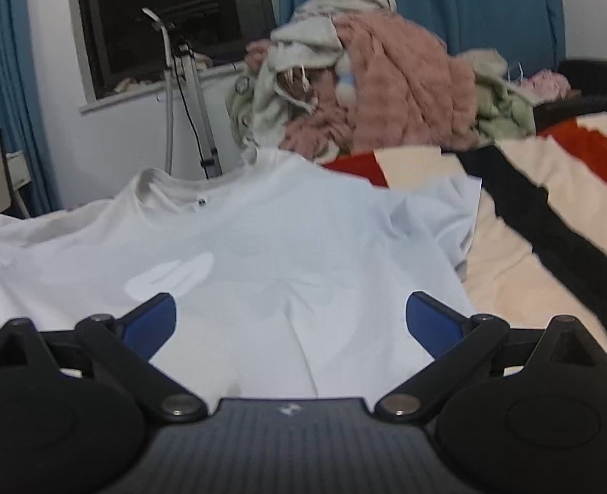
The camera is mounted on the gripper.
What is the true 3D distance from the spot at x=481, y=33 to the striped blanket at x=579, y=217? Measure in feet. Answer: approx. 4.8 ft
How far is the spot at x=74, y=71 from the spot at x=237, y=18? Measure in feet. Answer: approx. 2.8 ft
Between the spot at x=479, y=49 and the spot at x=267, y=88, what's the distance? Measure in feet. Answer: approx. 3.5 ft
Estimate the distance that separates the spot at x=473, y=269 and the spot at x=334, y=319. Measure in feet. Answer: approx. 0.5 ft
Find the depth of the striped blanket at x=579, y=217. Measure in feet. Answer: approx. 1.2 ft
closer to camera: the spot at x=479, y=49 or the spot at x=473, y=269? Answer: the spot at x=473, y=269
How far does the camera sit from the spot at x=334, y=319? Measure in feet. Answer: approx. 0.9 ft
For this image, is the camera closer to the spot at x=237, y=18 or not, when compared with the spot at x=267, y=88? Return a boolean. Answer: false
